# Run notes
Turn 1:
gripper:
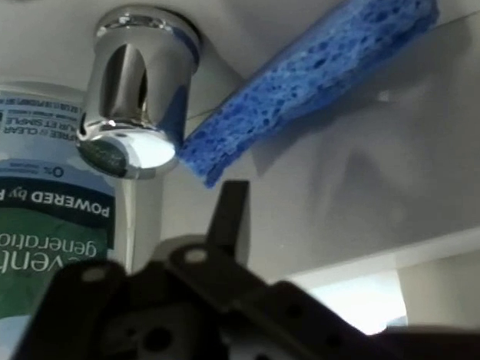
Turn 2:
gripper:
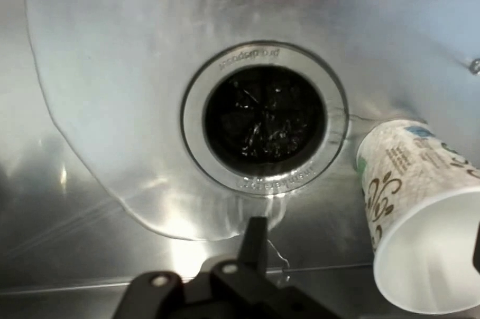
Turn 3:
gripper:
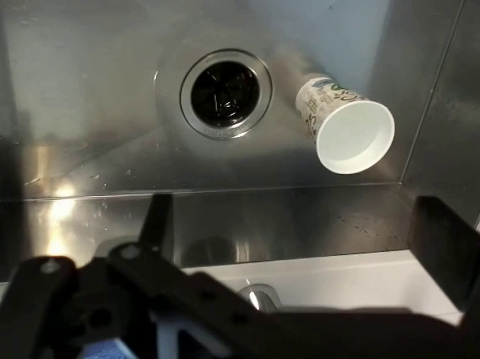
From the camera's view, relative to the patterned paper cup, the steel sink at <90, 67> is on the left.
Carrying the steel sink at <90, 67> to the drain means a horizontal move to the right in the frame.
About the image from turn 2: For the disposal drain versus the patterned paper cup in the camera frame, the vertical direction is up.
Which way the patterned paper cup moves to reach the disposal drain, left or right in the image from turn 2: left.
